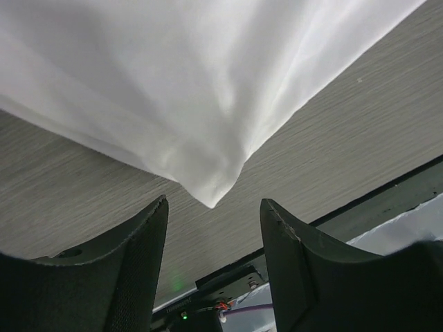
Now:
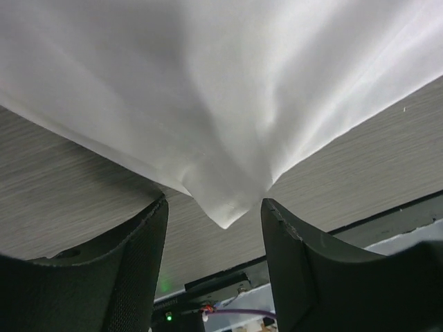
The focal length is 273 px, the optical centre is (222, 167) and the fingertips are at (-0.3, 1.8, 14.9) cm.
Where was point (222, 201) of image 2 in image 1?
[204, 180]
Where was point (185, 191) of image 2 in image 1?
[170, 177]
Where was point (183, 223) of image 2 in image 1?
[177, 212]
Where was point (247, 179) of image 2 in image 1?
[223, 159]
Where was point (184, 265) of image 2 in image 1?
[189, 260]
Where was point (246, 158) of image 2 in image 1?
[217, 138]
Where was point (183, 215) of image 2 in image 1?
[175, 204]
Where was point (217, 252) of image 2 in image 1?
[218, 243]
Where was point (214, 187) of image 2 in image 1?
[195, 170]
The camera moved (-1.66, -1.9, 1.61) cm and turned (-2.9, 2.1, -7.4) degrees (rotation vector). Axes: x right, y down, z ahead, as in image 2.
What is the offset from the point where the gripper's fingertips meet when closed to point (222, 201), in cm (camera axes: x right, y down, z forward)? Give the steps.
In image 1: (204, 180)
Lens distortion: small
With the camera's turn undone = (204, 180) rotated by (2.9, -2.1, 7.4) degrees = (193, 163)
Disparity in y = 163 - 201 = -38 px
Pixels from centre = 163 - 167 = -4 px
Depth = (focal length × move down - pixels from centre × move ahead) / disparity = (273 × (-1.9) - (-4) × 1.61) / (-38) = (-518.7 - (-6.44)) / (-38) = -512.26 / (-38) = 13.5 cm
Right of the camera = (x - centre x) × depth / focal length = (222 - 222) × 13.5 / 273 = 0.0 cm
Down from the camera = (y - centre y) × depth / focal length = (201 - 167) × 13.5 / 273 = 1.7 cm
From the fingertips = (right, down, depth) - fingertips = (0.0, 1.7, 13.5) - (-0.3, 1.8, 14.9) = (0.3, -0.1, -1.4) cm
Between the fingers? maybe
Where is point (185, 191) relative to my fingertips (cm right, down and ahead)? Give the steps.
In image 1: (170, 177)
Lens distortion: small
With the camera's turn undone = (170, 177) rotated by (2.9, -2.1, 7.4) degrees = (160, 156)
Disparity in y = 156 - 191 = -35 px
Pixels from centre = 156 - 167 = -11 px
Depth = (focal length × move down - pixels from centre × move ahead) / disparity = (273 × (-1.9) - (-11) × 1.61) / (-35) = (-518.7 - (-17.71)) / (-35) = -500.99 / (-35) = 14.3 cm
Right of the camera = (x - centre x) × depth / focal length = (185 - 222) × 14.3 / 273 = -1.9 cm
Down from the camera = (y - centre y) × depth / focal length = (191 - 167) × 14.3 / 273 = 1.3 cm
From the fingertips = (right, down, depth) - fingertips = (-1.9, 1.3, 14.3) - (-0.3, 1.8, 14.9) = (-1.6, -0.5, -0.6) cm
Between the fingers? yes
